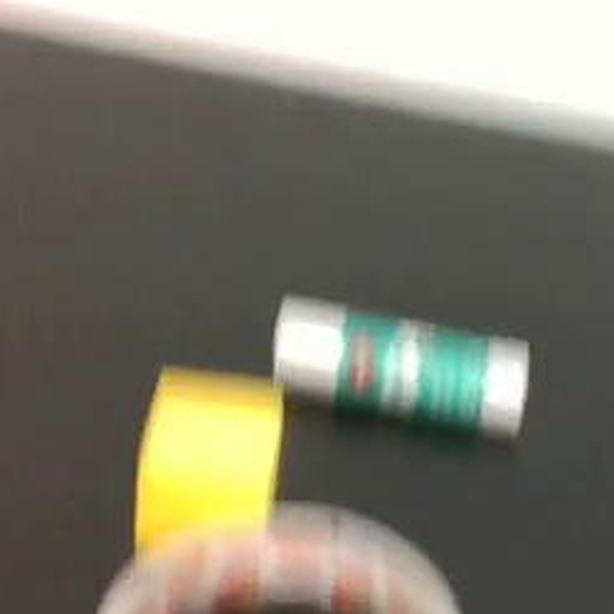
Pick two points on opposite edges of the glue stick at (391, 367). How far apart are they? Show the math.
Physical size ~ 8.5 cm
Edges: (273, 344), (525, 394)
Apparent size = sqrt((525 - 273)**2 + (394 - 344)**2) = 257 px
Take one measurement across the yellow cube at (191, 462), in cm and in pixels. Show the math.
Physical size ~ 3.7 cm
Edges: (140, 457), (277, 472)
Apparent size = sqrt((277 - 140)**2 + (472 - 457)**2) = 138 px
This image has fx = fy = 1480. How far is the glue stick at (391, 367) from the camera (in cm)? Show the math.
Depth = focal length * physical size / apparent size = 1480 * 8.5 / 257 = 48.9 cm
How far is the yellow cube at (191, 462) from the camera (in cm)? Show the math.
Depth = focal length * physical size / apparent size = 1480 * 3.7 / 138 = 39.7 cm
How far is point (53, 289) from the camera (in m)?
0.517
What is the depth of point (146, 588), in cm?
39.0
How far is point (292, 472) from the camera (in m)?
0.464
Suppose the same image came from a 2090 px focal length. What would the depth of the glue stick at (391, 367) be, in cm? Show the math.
Depth = focal length * physical size / apparent size = 2090 * 8.5 / 257 = 69.1 cm
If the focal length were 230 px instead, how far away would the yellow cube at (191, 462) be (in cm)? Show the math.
Depth = focal length * physical size / apparent size = 230 * 3.7 / 138 = 6.2 cm
